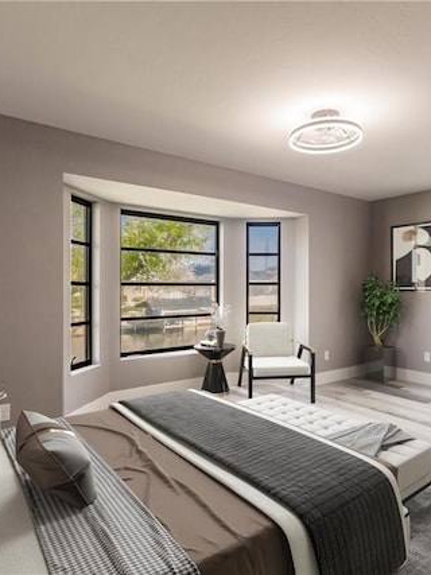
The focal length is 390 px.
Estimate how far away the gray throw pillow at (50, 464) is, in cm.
136.4
